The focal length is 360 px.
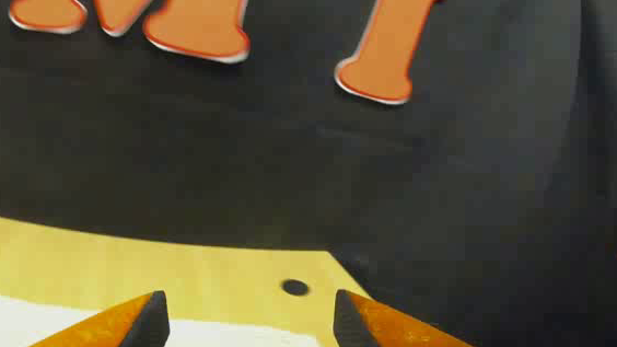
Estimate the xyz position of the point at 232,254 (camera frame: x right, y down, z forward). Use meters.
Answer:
(-0.151, 0.190, 0.688)

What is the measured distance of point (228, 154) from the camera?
0.581 m

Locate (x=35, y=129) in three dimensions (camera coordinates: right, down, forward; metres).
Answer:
(-0.450, -0.078, 0.448)

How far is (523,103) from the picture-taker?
0.550 meters

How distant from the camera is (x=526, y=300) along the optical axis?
0.597m

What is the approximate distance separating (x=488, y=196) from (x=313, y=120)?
1.165 feet

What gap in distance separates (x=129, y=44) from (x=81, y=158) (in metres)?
0.236

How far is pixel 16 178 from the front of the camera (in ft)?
1.556

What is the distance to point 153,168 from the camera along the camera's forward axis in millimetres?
554

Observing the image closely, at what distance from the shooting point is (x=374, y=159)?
26.34 inches

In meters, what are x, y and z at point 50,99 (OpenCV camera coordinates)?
(-0.406, -0.132, 0.435)

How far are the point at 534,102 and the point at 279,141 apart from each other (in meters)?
0.487

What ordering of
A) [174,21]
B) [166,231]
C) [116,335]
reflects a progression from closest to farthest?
1. [116,335]
2. [174,21]
3. [166,231]

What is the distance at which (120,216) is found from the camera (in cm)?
58.0

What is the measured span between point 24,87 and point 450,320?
93.0cm

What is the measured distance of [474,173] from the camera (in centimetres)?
58.8

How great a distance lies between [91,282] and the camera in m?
0.479

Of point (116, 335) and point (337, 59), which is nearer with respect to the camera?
point (116, 335)

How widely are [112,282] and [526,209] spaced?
0.759 meters

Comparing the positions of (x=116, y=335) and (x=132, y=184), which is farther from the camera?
(x=132, y=184)

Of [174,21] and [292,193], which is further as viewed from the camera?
[292,193]

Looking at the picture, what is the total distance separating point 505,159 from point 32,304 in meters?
0.834

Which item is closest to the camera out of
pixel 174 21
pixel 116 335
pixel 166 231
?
pixel 116 335
